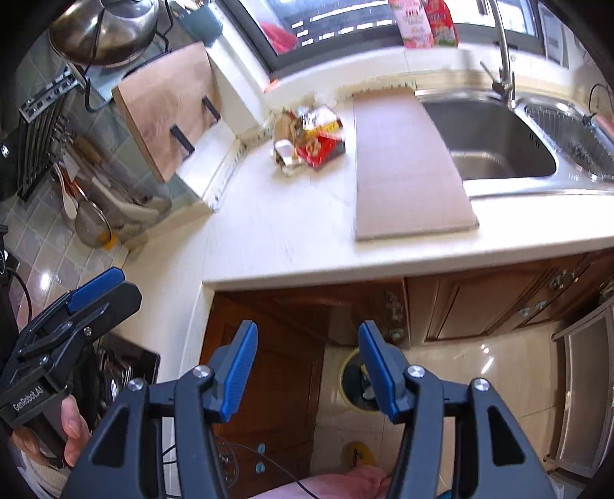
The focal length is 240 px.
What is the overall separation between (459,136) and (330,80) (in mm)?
402

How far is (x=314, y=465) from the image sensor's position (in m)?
0.739

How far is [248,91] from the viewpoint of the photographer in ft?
1.736

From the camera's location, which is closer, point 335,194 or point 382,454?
point 335,194

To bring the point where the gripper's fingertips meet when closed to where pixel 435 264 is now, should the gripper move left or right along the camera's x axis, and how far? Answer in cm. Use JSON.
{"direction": "right", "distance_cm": 15.5}

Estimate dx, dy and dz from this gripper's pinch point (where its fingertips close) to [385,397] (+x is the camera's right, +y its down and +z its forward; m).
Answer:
(0.026, 0.011, -0.059)

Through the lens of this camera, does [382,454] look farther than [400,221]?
Yes

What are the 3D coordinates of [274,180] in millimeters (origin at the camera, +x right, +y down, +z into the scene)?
(-68, -172, 466)

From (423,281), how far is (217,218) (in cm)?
43.3

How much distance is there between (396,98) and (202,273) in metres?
0.607

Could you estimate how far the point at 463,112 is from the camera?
425mm

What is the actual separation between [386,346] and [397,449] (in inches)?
37.95

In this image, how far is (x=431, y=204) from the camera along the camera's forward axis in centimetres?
27.5

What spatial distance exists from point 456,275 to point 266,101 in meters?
0.695

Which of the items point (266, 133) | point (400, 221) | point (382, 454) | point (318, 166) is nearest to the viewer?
point (400, 221)

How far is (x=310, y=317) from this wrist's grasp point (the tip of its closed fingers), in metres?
0.444

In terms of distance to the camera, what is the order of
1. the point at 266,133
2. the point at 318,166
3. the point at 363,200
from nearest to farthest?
1. the point at 363,200
2. the point at 318,166
3. the point at 266,133

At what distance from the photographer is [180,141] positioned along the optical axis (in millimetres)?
373

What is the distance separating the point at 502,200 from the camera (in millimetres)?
234

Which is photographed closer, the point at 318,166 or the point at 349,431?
the point at 318,166

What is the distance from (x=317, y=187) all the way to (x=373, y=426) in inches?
35.49

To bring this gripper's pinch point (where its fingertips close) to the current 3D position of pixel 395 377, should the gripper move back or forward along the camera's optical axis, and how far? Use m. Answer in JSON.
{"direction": "back", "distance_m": 0.058}

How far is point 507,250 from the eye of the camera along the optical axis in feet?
0.691

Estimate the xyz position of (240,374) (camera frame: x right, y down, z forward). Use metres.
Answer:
(-0.027, 0.045, 0.085)

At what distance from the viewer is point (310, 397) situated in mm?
809

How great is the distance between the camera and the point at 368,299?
1.261ft

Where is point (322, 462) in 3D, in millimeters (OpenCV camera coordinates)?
(62, 854, 738)
